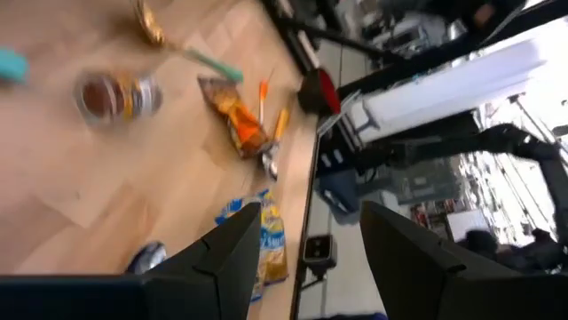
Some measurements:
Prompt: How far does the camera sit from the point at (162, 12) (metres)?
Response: 0.335 m

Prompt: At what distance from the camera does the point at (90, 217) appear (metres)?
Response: 0.206 m

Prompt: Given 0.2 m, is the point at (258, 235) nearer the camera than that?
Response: Yes

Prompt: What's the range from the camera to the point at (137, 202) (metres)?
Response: 0.241 m

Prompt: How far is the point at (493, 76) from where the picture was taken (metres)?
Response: 3.543 m

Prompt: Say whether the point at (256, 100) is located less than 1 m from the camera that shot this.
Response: Yes

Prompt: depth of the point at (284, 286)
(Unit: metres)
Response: 0.385 m

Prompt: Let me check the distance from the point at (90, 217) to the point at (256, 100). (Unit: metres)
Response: 0.314 m

